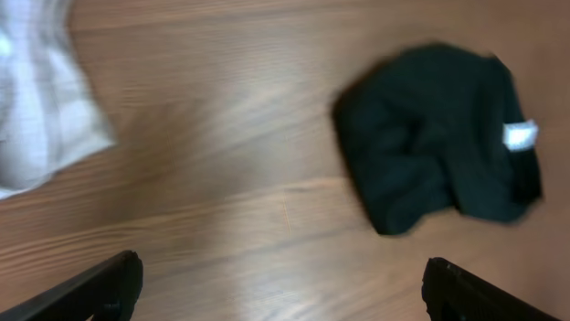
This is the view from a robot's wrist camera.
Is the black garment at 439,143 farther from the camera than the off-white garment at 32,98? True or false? True.
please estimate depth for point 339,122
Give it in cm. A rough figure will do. 37 cm.
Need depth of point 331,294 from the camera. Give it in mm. 405 mm.
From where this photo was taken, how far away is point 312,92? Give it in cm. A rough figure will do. 37 cm.
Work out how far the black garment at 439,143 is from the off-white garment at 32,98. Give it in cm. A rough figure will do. 43 cm.
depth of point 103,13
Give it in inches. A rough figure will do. 12 in.
